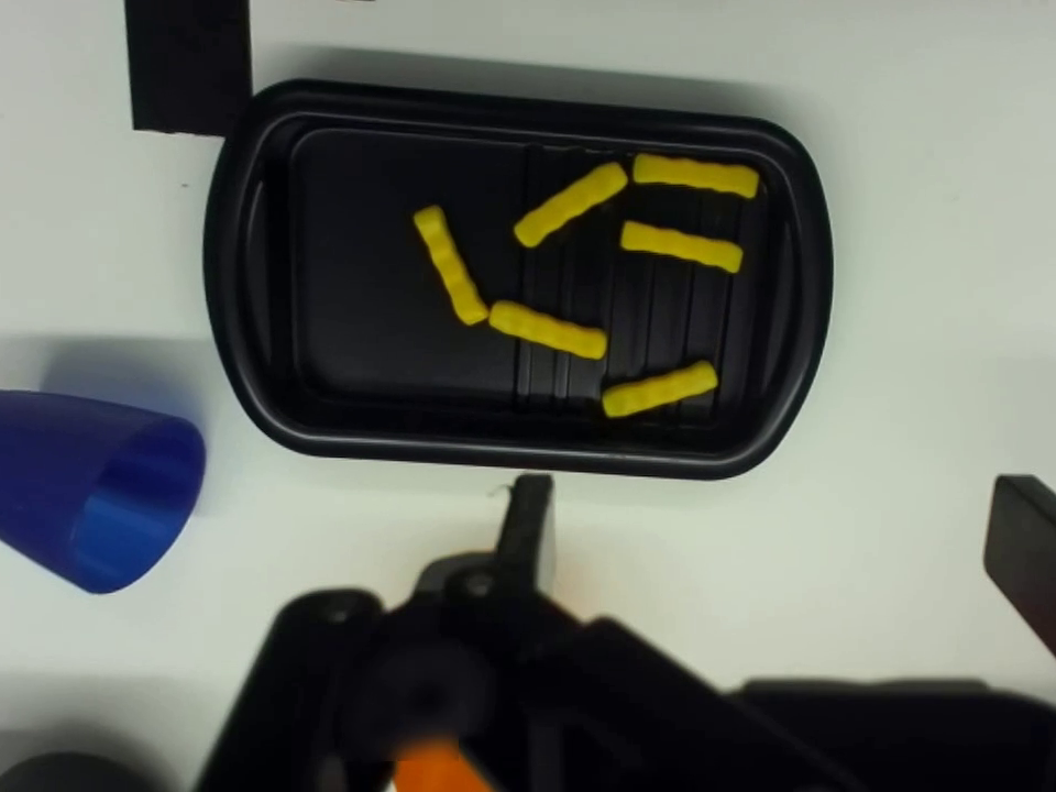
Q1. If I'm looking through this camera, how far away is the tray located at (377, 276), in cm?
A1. 36.2 cm

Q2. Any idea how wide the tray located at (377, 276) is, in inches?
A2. 6.1 in

